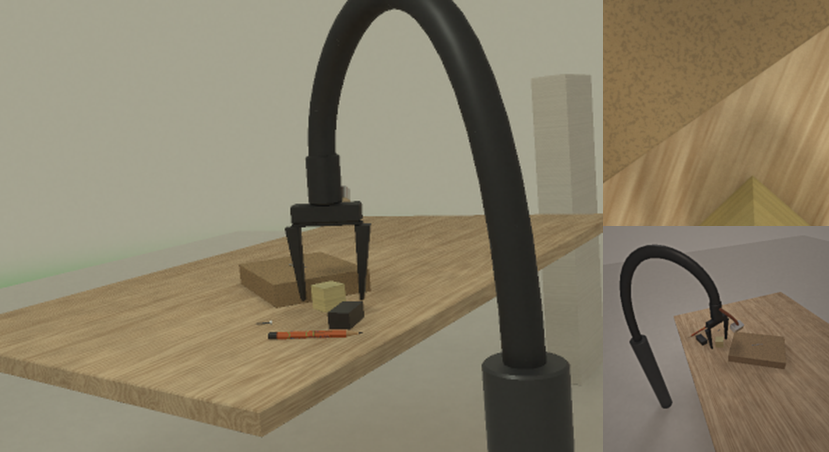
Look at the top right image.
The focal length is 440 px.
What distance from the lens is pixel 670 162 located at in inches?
7.03

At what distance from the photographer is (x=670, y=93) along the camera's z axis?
0.13 m

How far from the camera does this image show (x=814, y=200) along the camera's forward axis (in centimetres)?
18.0

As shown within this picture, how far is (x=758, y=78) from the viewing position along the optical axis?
166 millimetres

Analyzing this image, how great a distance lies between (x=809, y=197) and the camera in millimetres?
180

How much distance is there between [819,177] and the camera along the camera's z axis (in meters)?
0.18

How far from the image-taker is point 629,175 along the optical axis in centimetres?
18.1

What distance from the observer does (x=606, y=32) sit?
122 mm

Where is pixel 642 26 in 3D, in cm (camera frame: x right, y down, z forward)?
(-2.0, -2.3, 12.1)

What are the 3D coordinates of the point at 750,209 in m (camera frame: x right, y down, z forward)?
(0.012, 0.034, 0.155)

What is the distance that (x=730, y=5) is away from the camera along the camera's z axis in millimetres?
118
